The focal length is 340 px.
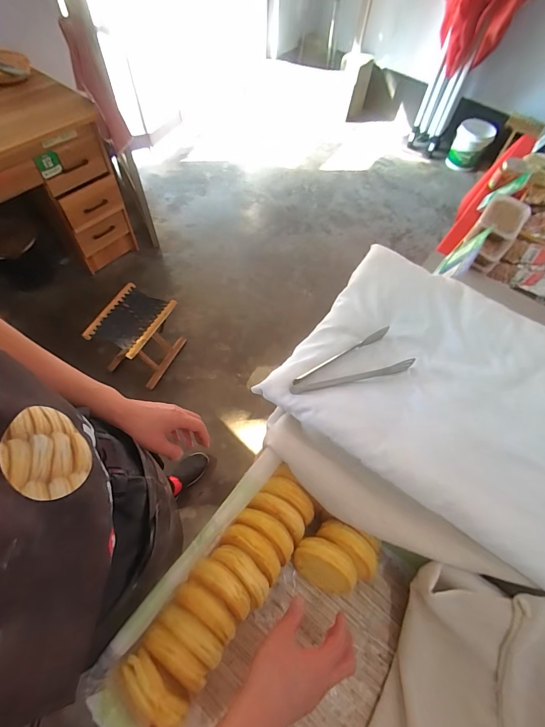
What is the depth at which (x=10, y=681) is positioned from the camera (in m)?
0.196

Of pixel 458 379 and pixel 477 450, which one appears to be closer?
pixel 477 450

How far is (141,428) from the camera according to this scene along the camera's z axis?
1.687ft

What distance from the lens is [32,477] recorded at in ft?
0.888

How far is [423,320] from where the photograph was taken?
2.205 feet

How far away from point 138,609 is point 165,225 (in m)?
2.312

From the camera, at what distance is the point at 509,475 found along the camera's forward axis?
535 mm

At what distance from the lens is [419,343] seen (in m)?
0.660

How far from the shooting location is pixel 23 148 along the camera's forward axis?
1468 millimetres

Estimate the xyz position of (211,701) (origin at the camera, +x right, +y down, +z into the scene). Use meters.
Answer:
(-0.089, 0.493, 0.495)

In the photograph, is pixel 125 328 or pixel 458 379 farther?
pixel 125 328

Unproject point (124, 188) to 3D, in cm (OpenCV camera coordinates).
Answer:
(-104.3, -123.1, 238.4)

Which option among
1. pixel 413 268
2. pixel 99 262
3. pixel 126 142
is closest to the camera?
pixel 413 268

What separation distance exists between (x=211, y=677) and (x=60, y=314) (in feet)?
5.931

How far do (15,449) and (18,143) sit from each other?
1.807 meters

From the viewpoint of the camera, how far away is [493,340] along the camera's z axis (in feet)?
2.195

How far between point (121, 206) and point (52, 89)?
0.508 meters

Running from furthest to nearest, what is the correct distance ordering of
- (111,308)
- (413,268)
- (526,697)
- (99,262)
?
(99,262) → (111,308) → (413,268) → (526,697)

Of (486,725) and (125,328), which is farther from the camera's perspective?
(125,328)

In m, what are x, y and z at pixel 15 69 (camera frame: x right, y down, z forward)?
(-1.127, -1.288, 1.483)

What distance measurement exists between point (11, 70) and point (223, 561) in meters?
2.139

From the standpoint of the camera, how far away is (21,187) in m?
1.511

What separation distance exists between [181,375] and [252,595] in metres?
1.355
